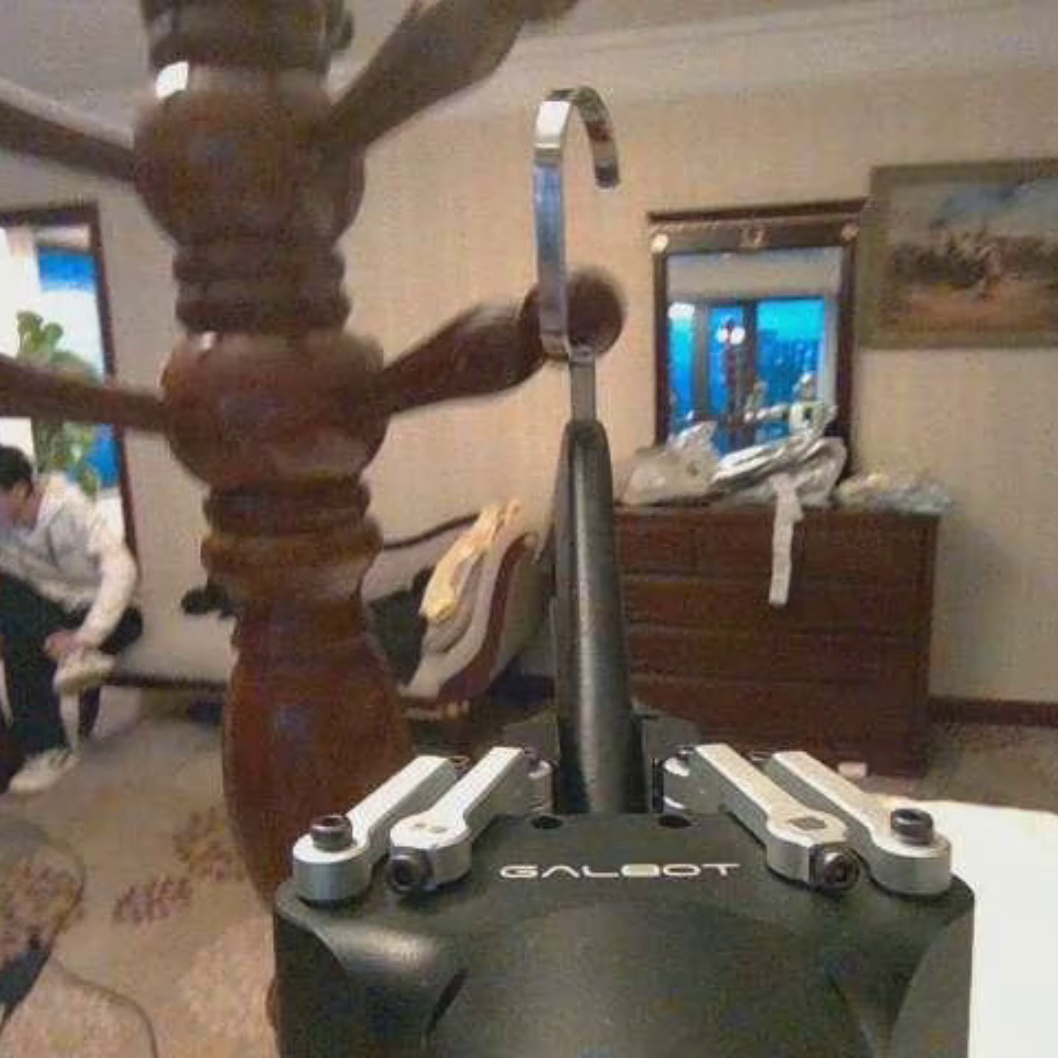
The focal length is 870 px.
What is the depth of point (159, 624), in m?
3.376
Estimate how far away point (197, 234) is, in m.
0.324
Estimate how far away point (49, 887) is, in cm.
238.9
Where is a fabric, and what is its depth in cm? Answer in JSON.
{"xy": [73, 560], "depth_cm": 303.3}
